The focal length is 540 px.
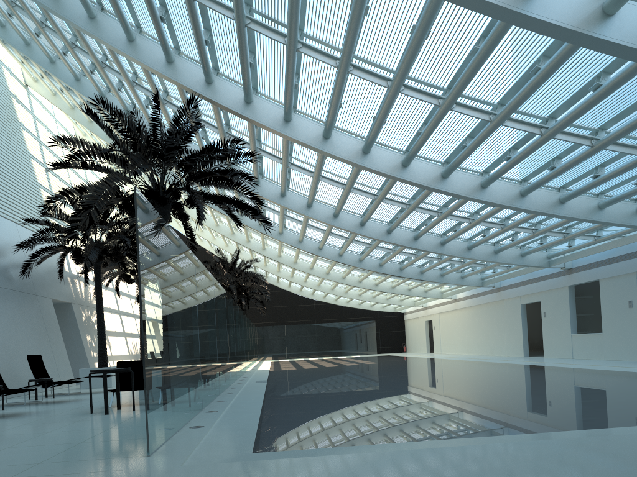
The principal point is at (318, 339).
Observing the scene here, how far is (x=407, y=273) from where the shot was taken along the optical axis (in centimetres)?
2479

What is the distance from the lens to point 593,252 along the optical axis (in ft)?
53.7

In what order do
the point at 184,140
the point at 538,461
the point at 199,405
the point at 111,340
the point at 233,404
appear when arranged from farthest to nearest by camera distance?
the point at 111,340 → the point at 184,140 → the point at 233,404 → the point at 199,405 → the point at 538,461

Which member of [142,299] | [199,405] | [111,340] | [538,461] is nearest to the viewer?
[538,461]

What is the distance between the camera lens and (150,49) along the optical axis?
1201 cm

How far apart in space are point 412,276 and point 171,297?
62.7ft

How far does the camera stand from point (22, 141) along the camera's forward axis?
21.2 metres

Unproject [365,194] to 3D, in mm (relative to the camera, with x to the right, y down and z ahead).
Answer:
(1347, -4153, 15555)

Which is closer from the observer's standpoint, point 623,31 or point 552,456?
point 552,456

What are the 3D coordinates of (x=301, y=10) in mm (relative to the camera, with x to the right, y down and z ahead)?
(-277, -5333, 8794)

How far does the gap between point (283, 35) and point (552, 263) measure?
13.1m

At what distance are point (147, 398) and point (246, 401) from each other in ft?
17.4

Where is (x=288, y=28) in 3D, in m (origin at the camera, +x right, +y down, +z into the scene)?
(-0.49, -5.01, 8.75)

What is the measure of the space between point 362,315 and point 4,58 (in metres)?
28.7

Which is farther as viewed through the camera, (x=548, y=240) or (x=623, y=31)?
(x=548, y=240)

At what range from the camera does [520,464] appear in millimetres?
4123

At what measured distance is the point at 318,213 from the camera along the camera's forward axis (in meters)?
18.4

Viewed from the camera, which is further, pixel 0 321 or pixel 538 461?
pixel 0 321

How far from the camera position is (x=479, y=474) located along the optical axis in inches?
153

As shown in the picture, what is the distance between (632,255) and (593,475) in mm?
14612

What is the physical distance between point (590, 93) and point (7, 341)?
2571 centimetres

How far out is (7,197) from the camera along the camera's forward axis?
721 inches

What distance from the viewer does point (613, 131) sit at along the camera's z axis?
9171 mm
